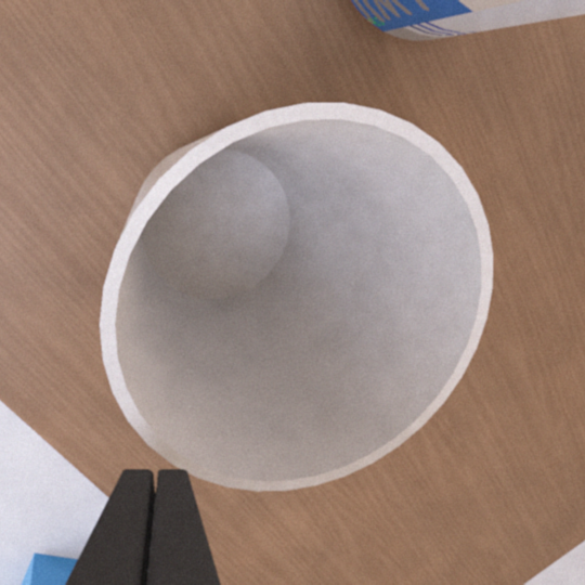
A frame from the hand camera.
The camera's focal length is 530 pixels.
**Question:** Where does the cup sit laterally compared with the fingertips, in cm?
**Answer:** My estimate is 4.1 cm right.

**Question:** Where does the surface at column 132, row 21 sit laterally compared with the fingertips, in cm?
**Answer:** My estimate is 1.5 cm left.

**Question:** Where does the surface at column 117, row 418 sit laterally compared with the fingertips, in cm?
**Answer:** My estimate is 3.0 cm left.

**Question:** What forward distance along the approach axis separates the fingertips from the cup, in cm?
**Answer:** Still 9.1 cm.

